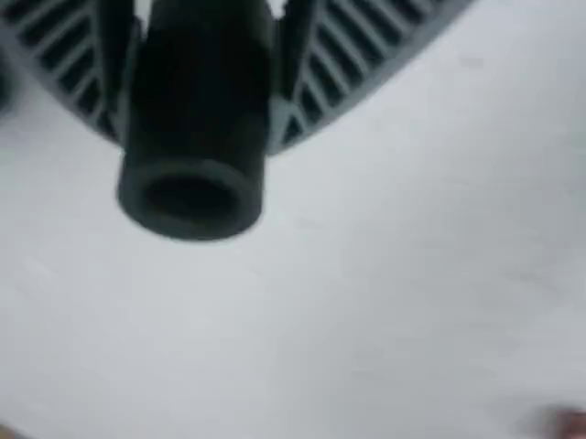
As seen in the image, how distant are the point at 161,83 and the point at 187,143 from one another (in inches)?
0.83

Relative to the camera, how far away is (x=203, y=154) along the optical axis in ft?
0.347

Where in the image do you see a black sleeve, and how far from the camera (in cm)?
(196, 128), 10.8 cm

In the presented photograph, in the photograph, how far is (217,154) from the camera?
10.7cm

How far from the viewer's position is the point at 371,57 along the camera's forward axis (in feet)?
0.322

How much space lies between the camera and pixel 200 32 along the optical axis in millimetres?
120

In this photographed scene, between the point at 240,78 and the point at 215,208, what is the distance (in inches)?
1.50

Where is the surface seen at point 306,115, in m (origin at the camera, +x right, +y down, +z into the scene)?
(0.005, -0.028, 0.118)

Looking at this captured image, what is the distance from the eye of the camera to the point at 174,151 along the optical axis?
10.6 centimetres

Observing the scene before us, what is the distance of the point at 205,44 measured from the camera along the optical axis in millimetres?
118

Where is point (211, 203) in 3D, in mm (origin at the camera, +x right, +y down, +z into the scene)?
(-23, -3, 124)

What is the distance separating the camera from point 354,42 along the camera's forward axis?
9.8 cm

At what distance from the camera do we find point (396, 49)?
95 mm

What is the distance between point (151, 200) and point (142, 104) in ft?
0.086

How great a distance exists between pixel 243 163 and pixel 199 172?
1.2 cm
